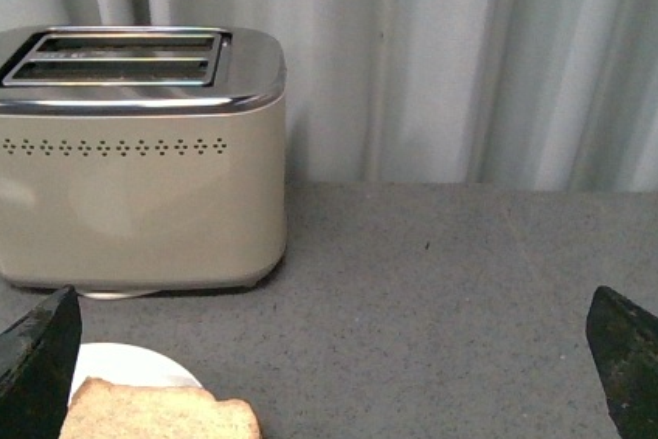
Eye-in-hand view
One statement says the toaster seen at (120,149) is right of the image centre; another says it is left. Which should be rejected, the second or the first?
the first
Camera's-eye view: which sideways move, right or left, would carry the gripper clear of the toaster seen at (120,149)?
right
